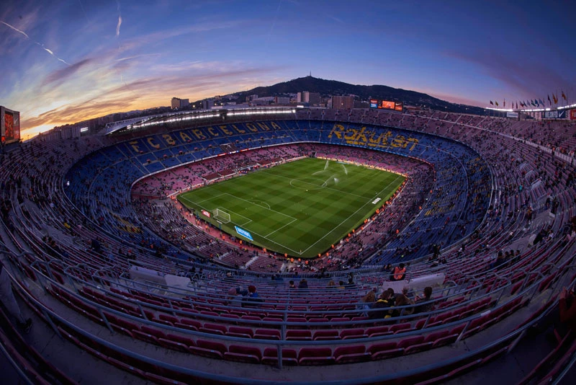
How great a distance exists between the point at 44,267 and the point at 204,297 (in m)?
4.94

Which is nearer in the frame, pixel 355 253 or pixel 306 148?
pixel 355 253

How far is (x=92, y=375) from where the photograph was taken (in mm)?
4707

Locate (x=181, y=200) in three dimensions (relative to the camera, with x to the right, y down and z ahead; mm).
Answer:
(-15190, 1184, 41906)

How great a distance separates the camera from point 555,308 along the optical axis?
5.13m

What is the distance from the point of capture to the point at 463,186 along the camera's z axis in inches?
1439

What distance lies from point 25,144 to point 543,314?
162ft

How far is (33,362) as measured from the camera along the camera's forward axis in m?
4.66

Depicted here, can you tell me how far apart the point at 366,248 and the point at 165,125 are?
48.8 meters

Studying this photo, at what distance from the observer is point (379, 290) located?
11.2 metres

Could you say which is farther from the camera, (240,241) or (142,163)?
(142,163)

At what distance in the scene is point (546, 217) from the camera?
669 inches

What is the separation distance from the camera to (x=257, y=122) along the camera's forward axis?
75562 millimetres

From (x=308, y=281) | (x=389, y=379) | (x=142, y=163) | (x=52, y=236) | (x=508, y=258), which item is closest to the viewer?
(x=389, y=379)

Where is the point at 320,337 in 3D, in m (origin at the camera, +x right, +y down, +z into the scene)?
(0.68, 3.02, 6.09)

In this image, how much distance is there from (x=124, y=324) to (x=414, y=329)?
20.0 ft

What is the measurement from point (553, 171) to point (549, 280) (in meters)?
26.5

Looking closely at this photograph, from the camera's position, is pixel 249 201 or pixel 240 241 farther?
pixel 249 201

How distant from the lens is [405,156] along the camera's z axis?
6209 cm

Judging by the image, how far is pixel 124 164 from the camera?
47.1m

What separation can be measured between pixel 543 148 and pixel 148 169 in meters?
56.3

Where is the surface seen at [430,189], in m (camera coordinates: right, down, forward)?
(20.78, -0.47, 42.81)

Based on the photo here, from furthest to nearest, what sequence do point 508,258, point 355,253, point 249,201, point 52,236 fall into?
point 249,201
point 355,253
point 52,236
point 508,258
